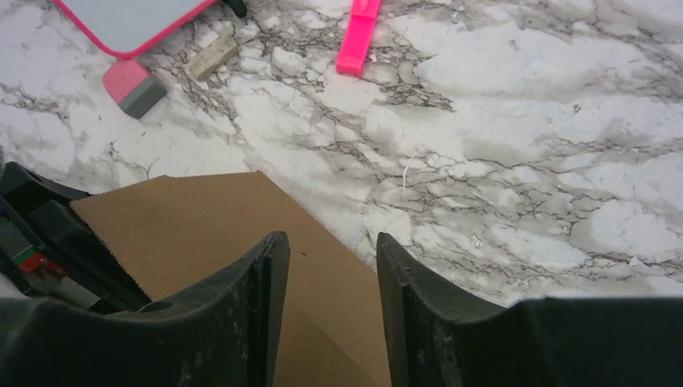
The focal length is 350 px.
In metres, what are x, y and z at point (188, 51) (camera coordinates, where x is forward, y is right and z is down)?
(0.359, -0.161, -0.149)

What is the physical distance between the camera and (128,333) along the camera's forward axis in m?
0.044

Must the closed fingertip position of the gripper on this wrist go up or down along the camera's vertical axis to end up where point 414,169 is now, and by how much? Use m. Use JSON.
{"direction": "up", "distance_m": 0.042}

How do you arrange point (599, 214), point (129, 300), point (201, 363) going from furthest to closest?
point (599, 214), point (129, 300), point (201, 363)

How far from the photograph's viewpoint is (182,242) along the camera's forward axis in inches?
7.03

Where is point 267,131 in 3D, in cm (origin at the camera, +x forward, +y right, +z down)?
(33.3, -7.2, -6.1)

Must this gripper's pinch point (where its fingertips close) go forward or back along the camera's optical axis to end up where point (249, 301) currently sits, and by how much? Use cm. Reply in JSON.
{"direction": "back", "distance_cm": 5.9}

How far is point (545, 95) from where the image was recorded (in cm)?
30.5

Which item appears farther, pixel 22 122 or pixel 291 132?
pixel 22 122

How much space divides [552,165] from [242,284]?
293 mm

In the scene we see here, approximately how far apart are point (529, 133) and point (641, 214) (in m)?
0.108

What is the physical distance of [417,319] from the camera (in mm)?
67

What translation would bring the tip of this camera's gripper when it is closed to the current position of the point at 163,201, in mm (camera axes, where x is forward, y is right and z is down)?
(45, -95, -16)

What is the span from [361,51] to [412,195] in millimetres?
141

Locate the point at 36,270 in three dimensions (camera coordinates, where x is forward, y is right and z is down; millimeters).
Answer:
(136, -121, 29)

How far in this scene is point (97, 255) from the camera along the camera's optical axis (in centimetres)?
15.8

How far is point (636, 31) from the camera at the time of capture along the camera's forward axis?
0.997 ft

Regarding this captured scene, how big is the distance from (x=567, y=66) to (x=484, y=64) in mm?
71

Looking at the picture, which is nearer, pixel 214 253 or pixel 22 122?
pixel 214 253

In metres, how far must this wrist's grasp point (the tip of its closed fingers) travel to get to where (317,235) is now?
0.112

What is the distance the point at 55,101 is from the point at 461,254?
1.447 ft

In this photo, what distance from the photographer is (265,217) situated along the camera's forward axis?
23.7cm

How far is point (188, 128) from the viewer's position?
345mm

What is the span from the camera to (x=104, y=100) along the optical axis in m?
0.363

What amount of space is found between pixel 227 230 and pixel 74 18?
0.273 meters

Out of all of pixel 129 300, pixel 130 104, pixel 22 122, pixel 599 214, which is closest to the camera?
pixel 129 300

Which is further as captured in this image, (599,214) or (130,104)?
(130,104)
